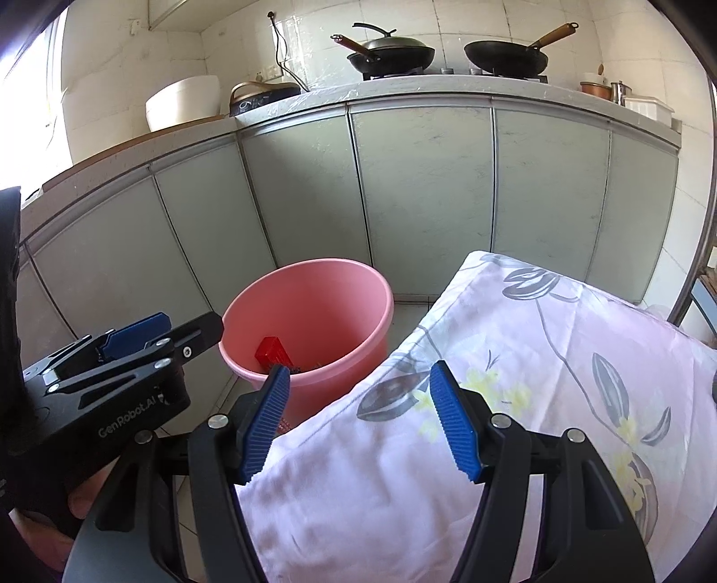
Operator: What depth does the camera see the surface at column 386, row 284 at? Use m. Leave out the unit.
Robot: 0.339
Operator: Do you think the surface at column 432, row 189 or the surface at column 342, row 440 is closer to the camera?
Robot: surface at column 342, row 440
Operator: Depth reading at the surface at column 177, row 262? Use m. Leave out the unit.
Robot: 0.585
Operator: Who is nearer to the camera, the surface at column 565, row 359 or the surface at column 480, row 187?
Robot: surface at column 565, row 359
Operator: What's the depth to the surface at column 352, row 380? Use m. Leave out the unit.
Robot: 0.274
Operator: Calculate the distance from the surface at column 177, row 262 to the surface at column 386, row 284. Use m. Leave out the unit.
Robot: 0.555
